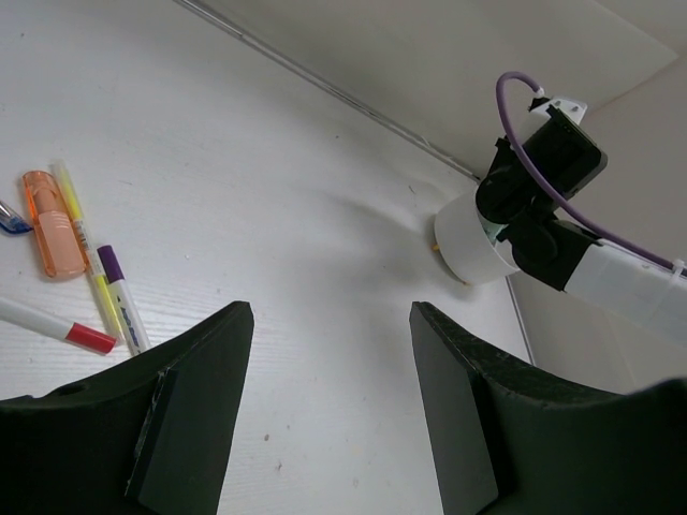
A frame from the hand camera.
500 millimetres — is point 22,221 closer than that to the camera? yes
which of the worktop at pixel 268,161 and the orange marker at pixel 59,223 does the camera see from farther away Of the two, the worktop at pixel 268,161 and the orange marker at pixel 59,223, the farther is the worktop.
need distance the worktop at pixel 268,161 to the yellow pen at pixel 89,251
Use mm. Between the worktop at pixel 268,161 and the yellow pen at pixel 89,251, the distance is 237 millimetres.
